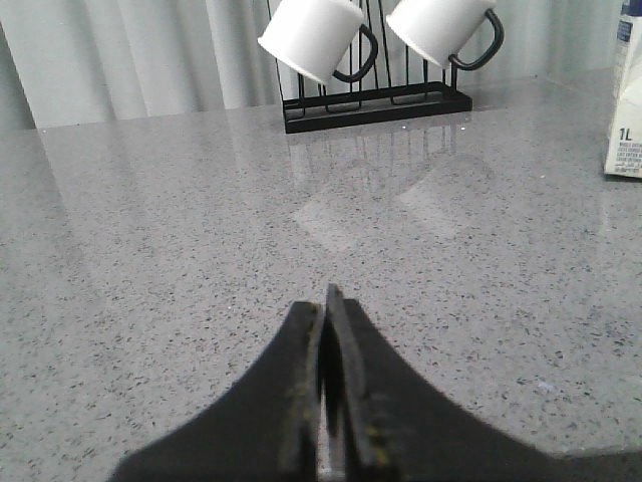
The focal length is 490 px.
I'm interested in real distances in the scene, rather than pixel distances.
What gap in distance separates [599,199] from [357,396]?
0.325 m

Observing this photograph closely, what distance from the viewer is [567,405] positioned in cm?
18.7

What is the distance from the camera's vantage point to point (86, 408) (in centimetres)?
21.3

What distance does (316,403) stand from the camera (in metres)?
0.079

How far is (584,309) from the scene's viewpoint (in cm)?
23.6

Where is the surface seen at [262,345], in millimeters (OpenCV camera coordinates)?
(-30, 64, 247)

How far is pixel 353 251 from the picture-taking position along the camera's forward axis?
0.311 meters

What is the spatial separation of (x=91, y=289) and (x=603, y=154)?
15.95 inches

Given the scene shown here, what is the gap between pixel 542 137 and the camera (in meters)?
0.474

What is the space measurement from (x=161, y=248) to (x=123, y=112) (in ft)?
1.611

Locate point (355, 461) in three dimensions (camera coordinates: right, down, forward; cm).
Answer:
(0.4, 3.2, 6.6)

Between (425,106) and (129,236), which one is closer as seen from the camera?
(129,236)

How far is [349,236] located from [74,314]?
17.1 cm

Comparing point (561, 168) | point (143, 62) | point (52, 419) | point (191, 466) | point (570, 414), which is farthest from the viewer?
point (143, 62)

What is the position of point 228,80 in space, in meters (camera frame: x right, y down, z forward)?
(-0.140, -0.205, 0.736)

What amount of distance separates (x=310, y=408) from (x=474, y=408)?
5.48 inches

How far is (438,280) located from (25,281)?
261 mm

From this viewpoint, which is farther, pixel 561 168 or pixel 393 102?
pixel 393 102

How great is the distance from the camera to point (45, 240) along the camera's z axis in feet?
1.238

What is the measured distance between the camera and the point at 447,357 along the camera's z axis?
216mm

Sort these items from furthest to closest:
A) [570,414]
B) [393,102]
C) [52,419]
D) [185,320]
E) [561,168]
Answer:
[393,102], [561,168], [185,320], [52,419], [570,414]

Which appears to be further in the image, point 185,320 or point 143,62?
point 143,62

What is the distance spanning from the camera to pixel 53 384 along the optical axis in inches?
9.00
